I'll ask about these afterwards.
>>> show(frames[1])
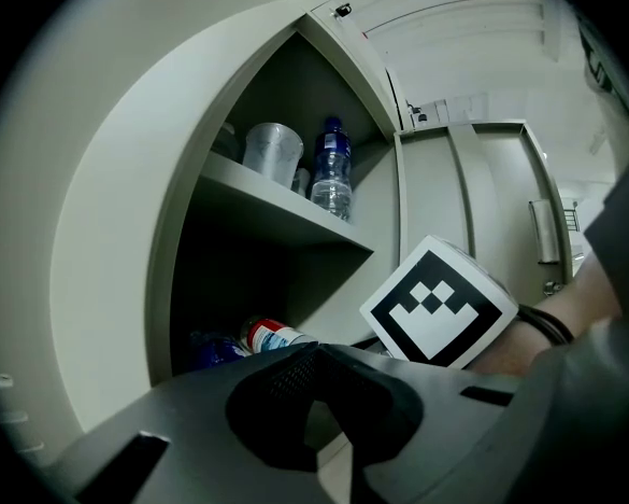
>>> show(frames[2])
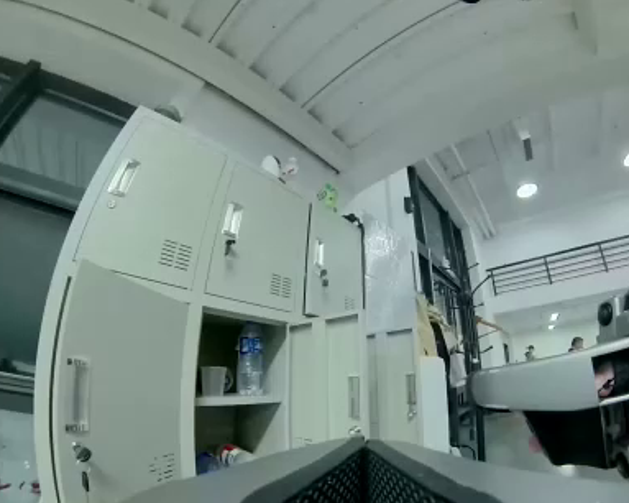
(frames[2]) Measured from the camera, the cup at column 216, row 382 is 23 in away.
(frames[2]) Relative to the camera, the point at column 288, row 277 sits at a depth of 30 in.
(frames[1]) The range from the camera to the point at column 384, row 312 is 3 in.
